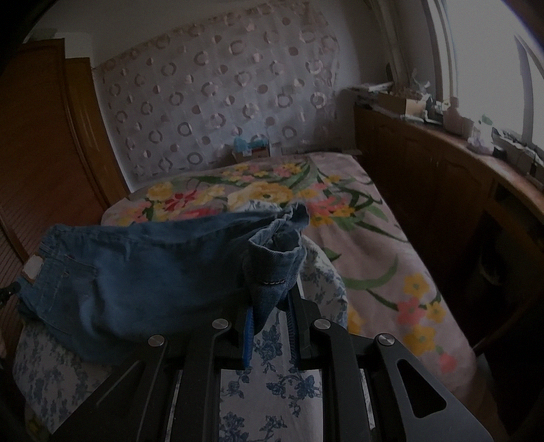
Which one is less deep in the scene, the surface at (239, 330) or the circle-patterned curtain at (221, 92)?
surface at (239, 330)
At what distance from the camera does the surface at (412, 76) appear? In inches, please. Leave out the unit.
39.7
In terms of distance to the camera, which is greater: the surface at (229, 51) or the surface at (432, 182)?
surface at (229, 51)
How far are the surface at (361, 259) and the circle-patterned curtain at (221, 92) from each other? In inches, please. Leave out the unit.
70.7
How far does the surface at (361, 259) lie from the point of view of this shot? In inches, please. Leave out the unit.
22.8
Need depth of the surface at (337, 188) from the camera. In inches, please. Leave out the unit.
36.2
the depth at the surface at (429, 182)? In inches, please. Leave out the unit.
36.9
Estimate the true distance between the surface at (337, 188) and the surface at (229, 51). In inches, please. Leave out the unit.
61.6
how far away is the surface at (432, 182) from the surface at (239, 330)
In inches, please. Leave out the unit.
50.0
